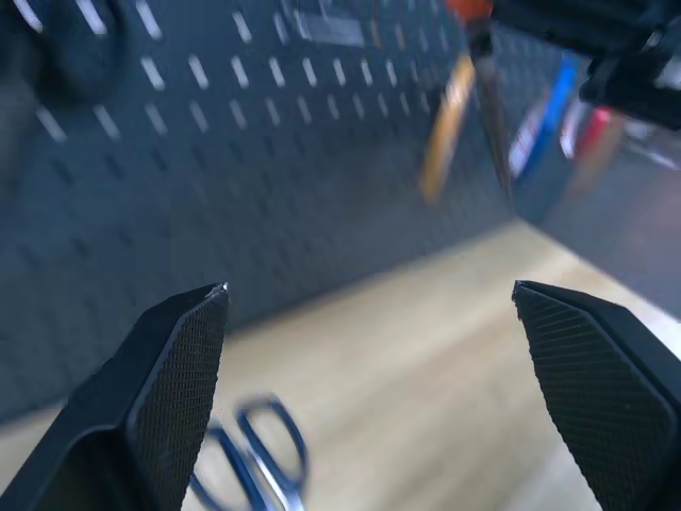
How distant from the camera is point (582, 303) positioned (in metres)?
0.080

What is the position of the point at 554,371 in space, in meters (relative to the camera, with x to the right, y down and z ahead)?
(0.046, 0.024, 0.088)

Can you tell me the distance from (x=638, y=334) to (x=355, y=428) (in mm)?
278

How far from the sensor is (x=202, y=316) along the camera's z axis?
8.6 cm

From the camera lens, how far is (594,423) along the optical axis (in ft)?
0.242

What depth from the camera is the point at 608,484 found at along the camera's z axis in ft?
0.230

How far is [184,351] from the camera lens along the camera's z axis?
7.5 cm

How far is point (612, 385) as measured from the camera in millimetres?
69

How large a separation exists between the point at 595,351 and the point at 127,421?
77mm

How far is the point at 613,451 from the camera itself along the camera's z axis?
69mm

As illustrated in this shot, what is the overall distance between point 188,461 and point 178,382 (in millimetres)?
17

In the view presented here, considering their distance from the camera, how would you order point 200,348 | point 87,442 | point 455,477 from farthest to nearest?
point 455,477
point 200,348
point 87,442

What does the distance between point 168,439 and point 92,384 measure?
1.5cm

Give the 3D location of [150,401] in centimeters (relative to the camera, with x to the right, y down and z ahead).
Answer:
(-2.8, 2.1, 6.1)

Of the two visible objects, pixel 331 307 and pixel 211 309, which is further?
pixel 331 307

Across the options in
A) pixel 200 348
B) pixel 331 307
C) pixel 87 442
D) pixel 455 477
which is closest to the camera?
pixel 87 442

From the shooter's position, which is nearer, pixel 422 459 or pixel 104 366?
pixel 104 366

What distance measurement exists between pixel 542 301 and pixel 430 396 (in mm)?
284

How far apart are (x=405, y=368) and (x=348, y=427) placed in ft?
0.268

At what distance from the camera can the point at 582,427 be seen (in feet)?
0.254

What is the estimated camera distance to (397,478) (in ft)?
0.973

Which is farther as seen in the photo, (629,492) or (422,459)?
(422,459)

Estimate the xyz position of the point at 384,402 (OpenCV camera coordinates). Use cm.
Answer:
(3.7, 11.9, 34.2)
